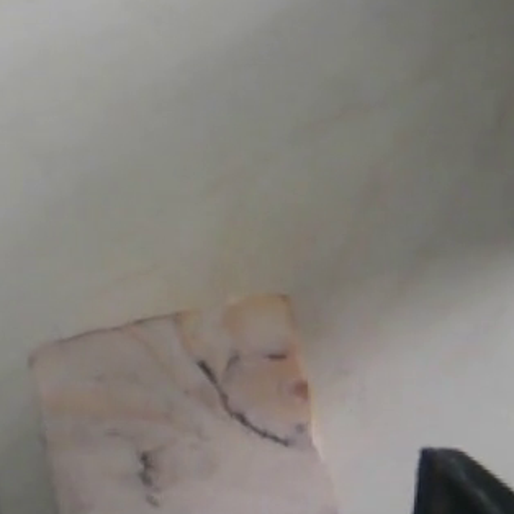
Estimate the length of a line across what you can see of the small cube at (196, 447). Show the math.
True size ≈ 3.7 cm
Endpoints: (54, 477), (309, 424)
Size in the image = √((309 - 54)² + (477 - 424)²) = 260 px
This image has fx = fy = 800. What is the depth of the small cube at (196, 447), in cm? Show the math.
Distance = focal length · true size / size in the image = 800 · 3.7 / 260 = 11.4 cm
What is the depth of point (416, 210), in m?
0.158
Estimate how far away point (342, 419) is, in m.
0.155
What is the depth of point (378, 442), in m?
0.154
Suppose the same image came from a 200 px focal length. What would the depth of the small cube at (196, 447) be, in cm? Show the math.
Distance = focal length · true size / size in the image = 200 · 3.7 / 260 = 2.8 cm
